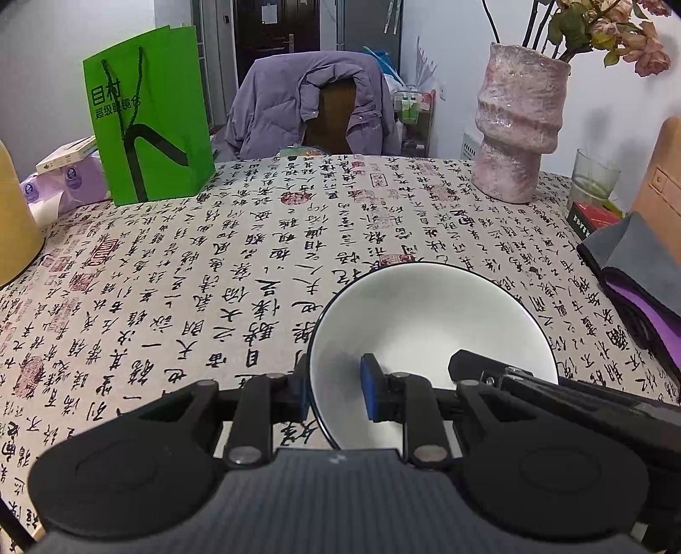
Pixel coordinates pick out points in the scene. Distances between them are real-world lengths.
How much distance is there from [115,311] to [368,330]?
0.270 m

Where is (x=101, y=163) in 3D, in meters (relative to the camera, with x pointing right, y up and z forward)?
(-0.412, 0.207, 0.409)

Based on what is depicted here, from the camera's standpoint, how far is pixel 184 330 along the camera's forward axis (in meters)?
0.255

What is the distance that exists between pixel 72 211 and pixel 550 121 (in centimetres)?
82.2

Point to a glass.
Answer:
[594,179]

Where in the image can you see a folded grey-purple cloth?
(638, 273)

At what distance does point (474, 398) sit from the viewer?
0.082 meters

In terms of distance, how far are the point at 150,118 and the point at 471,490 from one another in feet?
1.670

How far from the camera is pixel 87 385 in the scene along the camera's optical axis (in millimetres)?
204

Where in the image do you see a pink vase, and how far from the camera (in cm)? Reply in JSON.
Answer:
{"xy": [514, 127], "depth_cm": 35.0}

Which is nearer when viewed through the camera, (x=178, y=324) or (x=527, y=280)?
(x=178, y=324)

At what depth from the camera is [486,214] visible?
0.398 meters

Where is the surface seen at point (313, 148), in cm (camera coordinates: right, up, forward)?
(-7.5, 39.5, 87.4)

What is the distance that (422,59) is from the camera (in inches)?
67.42

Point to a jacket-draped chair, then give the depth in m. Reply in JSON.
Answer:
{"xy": [315, 106], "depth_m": 0.937}

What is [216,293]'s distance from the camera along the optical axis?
0.950ft

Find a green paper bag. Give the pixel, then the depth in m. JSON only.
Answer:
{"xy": [148, 123], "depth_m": 0.358}

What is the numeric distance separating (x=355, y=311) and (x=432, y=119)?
191.0cm

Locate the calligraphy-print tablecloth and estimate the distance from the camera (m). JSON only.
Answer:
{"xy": [213, 277], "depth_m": 0.306}

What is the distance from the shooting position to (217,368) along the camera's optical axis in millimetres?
229

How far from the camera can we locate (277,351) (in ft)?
0.796

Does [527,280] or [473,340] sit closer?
[473,340]

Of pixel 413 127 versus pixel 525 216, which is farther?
pixel 413 127
